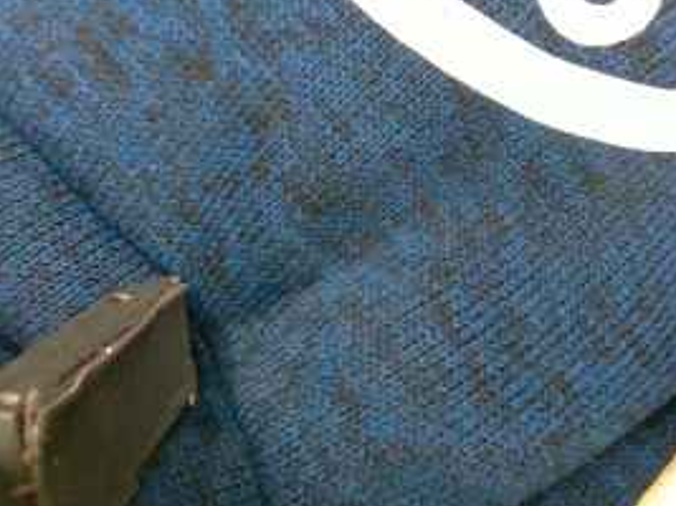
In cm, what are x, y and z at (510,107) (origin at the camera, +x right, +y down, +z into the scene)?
(3.0, -2.6, 9.4)

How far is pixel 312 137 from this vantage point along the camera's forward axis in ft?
0.308

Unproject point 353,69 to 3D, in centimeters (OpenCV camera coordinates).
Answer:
(0.3, -3.2, 9.6)

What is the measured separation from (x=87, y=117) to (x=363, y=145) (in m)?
0.047

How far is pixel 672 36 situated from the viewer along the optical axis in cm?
9.3

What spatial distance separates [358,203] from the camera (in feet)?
0.306

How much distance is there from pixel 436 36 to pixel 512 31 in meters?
0.014

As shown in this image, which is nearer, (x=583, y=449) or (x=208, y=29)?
(x=583, y=449)

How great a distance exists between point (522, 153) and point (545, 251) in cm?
1.8

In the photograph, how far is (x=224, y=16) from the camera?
10.1 centimetres

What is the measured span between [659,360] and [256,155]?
73 millimetres

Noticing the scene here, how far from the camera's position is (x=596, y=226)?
87mm

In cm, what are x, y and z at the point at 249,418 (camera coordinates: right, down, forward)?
(-1.4, 2.6, 8.8)

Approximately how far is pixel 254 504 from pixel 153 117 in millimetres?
65

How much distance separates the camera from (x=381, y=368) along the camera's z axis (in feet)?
0.279

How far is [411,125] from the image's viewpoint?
9.4 cm

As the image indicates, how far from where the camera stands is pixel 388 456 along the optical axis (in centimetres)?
8.2

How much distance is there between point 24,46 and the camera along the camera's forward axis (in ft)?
0.359

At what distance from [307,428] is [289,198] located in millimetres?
37
